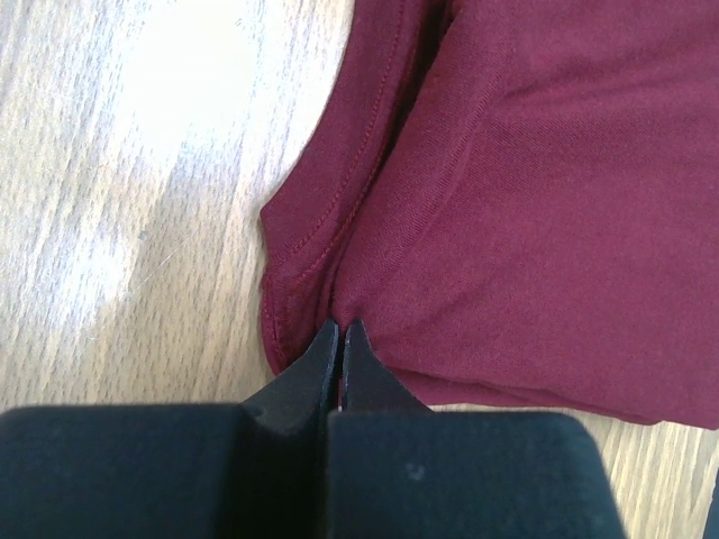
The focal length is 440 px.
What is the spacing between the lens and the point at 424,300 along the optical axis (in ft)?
0.53

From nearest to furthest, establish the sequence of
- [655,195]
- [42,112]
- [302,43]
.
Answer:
[42,112], [302,43], [655,195]

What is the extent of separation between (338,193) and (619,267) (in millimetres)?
129

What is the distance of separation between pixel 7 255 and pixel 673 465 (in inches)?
13.01

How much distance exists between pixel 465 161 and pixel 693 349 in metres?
0.15

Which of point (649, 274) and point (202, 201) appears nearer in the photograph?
point (202, 201)

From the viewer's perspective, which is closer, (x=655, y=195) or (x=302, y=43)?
(x=302, y=43)

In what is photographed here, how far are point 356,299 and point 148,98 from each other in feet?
0.30

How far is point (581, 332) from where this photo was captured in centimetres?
18.7

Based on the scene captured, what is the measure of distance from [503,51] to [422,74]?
28 millimetres

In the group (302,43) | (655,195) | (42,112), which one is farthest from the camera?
(655,195)

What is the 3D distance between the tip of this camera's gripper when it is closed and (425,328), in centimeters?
3.2

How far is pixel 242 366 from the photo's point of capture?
15.1 cm

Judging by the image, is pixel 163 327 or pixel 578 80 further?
pixel 578 80

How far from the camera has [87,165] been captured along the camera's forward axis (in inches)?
5.13

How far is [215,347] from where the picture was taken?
148 millimetres

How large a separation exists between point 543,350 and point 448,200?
0.248 feet

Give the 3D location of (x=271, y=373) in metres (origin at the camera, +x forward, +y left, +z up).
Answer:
(0.155, 0.032, -0.035)

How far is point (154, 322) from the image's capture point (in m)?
0.14

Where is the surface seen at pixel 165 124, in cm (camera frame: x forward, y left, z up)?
(13.8, 6.2, 4.8)

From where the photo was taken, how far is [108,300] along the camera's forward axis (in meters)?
0.14

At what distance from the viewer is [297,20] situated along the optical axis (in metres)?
0.15

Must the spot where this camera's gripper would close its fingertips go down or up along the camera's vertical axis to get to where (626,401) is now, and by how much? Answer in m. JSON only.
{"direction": "down", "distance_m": 0.042}

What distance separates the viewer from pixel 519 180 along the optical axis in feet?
0.55

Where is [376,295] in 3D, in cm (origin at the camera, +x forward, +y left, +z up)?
(15.3, -0.5, -0.7)

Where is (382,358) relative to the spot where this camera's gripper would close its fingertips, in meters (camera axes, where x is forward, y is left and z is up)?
(0.011, -0.013, -0.014)

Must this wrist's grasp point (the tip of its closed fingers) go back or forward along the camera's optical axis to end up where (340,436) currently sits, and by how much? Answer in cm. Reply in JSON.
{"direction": "back", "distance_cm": 11.6}
